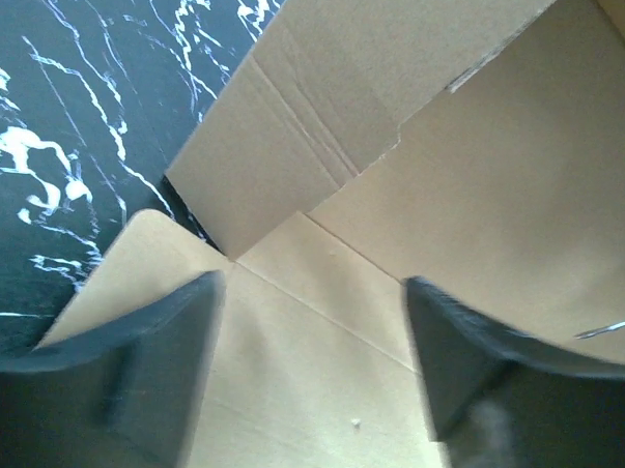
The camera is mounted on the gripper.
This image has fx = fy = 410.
Using depth, how far is the point at (62, 355) from the point at (137, 16) in mm?
Answer: about 246 mm
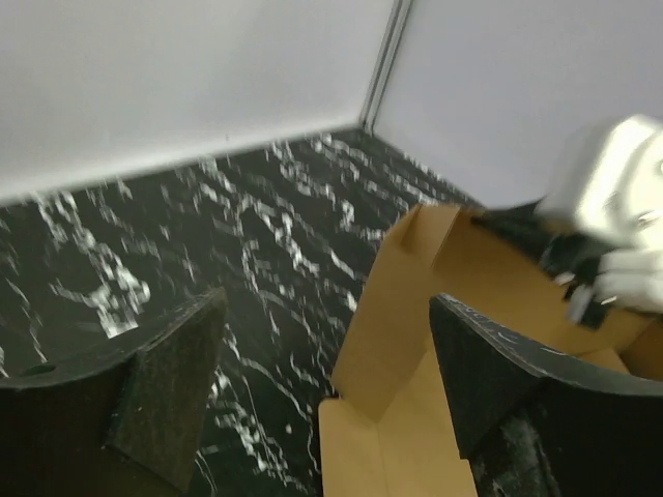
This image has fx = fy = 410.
Using depth, how far is the point at (231, 121) from the point at (149, 372) in mm?
Answer: about 642 mm
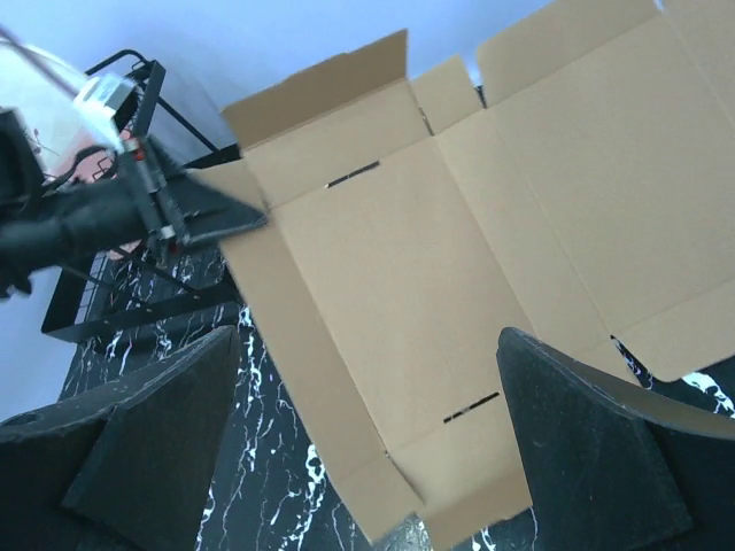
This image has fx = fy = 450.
Using depth, how far is the point at (477, 274) from the point at (675, 295) in mm?
Answer: about 177 mm
